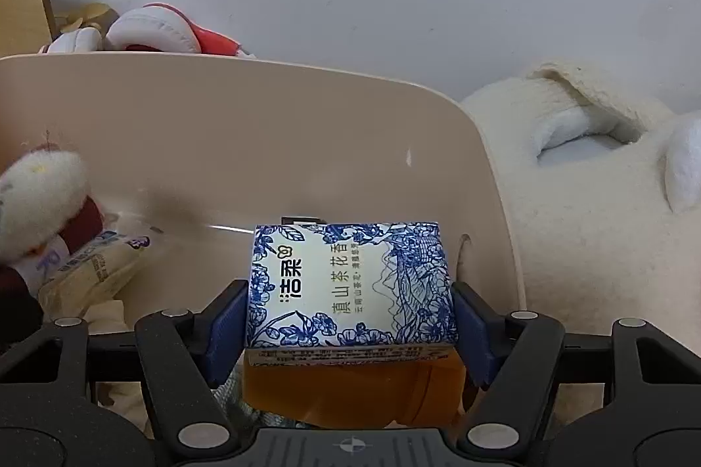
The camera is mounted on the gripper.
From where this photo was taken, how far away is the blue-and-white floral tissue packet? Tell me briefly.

Around 13.0 cm.

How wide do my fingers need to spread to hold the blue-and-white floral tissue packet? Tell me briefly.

Approximately 5.5 cm.

